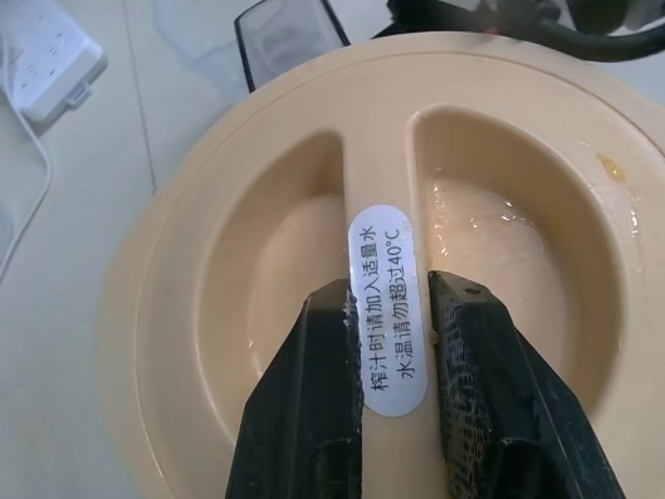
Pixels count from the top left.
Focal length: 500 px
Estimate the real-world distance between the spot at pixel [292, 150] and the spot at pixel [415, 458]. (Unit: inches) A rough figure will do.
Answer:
3
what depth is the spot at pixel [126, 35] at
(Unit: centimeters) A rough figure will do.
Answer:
43
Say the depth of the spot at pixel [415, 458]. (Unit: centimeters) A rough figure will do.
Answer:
8
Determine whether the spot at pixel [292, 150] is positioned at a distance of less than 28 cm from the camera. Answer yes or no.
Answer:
yes
